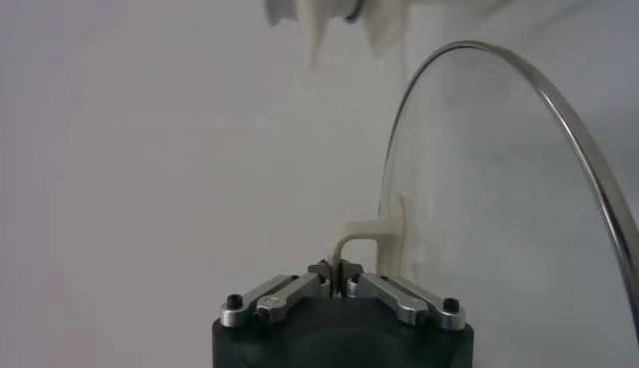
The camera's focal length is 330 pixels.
Please tell me the depth of the point at column 204, row 258 as seen from the camera. Use millimeters.
Answer:
614
Please tell me the depth of the point at column 100, row 29 as seen from the camera. Use millimeters.
Answer:
545
Please tell me the depth of the point at column 90, row 101 as seen from the camera. Use millimeters.
Answer:
566
Please tell me the depth of the point at column 260, row 225 as seen from the camera. Use millimeters.
Answer:
606
Please tell me the depth of the point at column 301, row 85 as seen from the camera. Use millimeters.
Answer:
575
Please tell me the depth of the point at column 98, row 77 as seen from the camera. Use millimeters.
Answer:
559
What's the depth to the point at column 240, row 58, in millimeters?
Answer:
567
how far apart the point at column 240, row 58 and the point at column 98, row 77
Use millimeters.
Answer:
245
